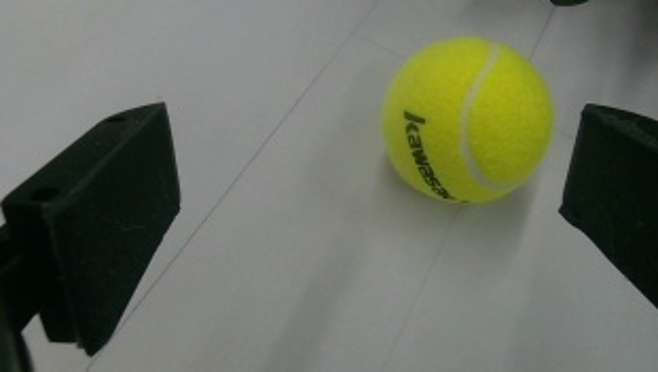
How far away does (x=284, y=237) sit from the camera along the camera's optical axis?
0.20 meters

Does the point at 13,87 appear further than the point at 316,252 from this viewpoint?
Yes

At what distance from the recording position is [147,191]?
3.45 inches

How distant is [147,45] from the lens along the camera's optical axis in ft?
0.79

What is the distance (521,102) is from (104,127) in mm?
135

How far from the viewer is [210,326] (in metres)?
0.18

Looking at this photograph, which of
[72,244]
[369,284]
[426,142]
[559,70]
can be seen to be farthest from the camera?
[559,70]

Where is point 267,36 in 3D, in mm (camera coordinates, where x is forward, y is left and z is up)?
(249, 33, 82)

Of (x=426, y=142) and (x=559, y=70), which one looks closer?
(x=426, y=142)

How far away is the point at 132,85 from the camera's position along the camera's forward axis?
0.23 m

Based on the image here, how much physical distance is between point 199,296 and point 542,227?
150 mm

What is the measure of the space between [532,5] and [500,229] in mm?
160

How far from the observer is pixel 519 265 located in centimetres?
19.6

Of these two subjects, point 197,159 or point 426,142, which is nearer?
point 426,142

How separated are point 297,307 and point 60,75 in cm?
16.4

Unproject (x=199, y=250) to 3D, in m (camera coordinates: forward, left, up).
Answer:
(0.190, 0.053, -0.026)

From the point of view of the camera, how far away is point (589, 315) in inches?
7.35

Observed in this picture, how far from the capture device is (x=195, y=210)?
19.8 centimetres

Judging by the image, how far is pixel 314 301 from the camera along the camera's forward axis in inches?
7.22

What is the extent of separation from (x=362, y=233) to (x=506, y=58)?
0.09 m

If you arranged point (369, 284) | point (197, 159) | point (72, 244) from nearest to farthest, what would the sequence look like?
point (72, 244) < point (369, 284) < point (197, 159)

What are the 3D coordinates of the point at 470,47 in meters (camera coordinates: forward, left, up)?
(0.168, -0.053, 0.052)

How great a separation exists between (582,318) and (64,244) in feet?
0.63
